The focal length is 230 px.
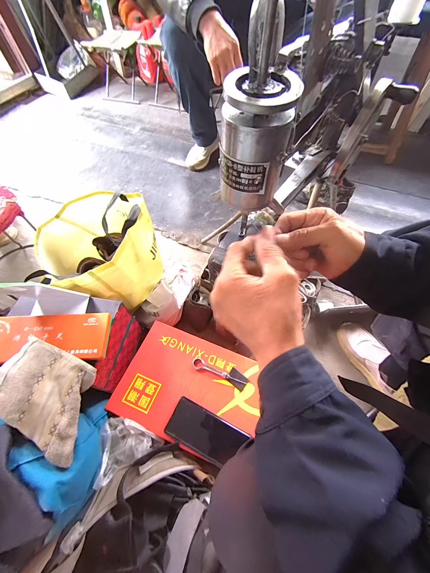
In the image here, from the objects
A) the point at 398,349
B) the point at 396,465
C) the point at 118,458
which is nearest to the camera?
the point at 396,465

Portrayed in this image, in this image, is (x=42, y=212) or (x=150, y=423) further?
(x=42, y=212)

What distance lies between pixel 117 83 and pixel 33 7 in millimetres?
421

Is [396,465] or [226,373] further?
[226,373]

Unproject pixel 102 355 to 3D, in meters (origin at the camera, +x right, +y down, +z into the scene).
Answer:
(-0.201, 0.124, 0.411)

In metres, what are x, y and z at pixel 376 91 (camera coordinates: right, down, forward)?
(0.269, -0.323, 0.380)

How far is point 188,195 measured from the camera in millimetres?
1003

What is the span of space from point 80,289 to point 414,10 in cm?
67.7

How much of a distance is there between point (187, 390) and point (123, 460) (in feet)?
0.54

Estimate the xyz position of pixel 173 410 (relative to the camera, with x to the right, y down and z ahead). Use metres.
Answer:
(-0.086, 0.254, 0.468)

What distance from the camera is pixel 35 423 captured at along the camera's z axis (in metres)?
0.35

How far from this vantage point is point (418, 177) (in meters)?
1.06

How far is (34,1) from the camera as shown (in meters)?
1.10

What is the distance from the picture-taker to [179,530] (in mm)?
389

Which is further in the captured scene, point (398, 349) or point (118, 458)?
point (398, 349)

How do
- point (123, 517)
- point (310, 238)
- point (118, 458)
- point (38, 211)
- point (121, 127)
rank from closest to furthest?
point (310, 238) → point (123, 517) → point (118, 458) → point (38, 211) → point (121, 127)

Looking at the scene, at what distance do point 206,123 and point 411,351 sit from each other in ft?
3.40

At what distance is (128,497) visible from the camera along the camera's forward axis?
1.303ft

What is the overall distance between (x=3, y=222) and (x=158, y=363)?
1.662 ft

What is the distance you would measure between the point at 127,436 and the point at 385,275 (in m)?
0.51

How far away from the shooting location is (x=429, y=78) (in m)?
1.04

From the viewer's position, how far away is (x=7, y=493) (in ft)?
1.11

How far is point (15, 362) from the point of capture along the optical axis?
0.38m
